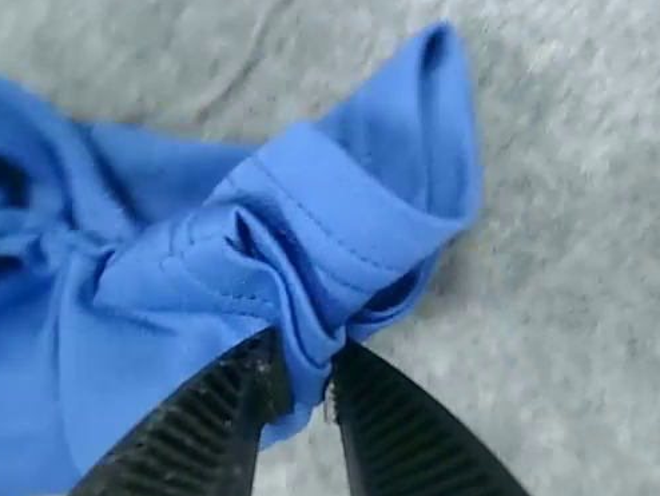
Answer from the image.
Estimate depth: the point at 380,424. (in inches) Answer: Roughly 4.1 in.
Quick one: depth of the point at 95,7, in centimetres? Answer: Depth: 14.3 cm.
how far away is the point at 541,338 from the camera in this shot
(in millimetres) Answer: The depth is 167 mm.
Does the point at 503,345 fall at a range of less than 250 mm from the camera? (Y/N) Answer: Y.
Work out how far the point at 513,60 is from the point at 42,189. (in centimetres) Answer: Straight line: 11.5 cm.
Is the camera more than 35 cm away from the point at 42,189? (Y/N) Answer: N.
